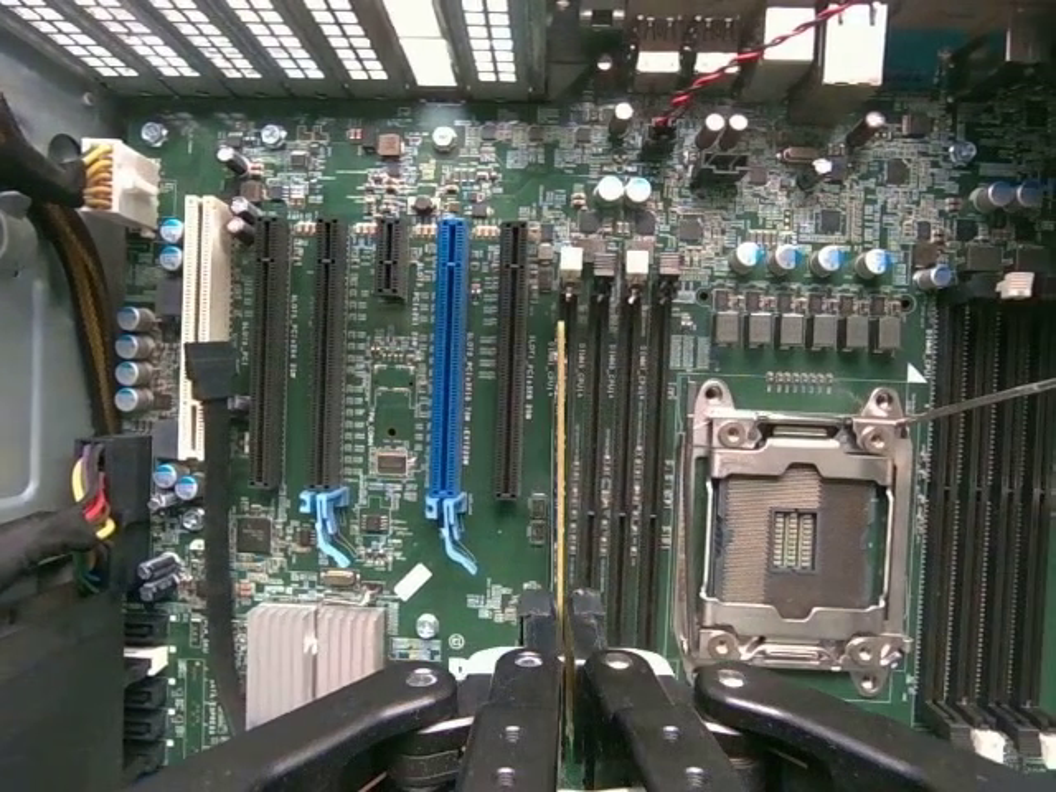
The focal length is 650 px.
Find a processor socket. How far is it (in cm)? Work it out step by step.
Location: (794, 543)
Endpoints: (788, 667), (803, 414)
Size in pixels = √((803 − 788)² + (667 − 414)²) = 253 px
Actual size ≈ 8.4 cm
Distance from the camera = focal length × actual size ÷ size in pixels = 650 × 8.4 ÷ 253 = 21.6 cm
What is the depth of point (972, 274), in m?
0.21
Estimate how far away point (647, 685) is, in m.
0.10
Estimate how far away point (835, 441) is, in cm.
21.2
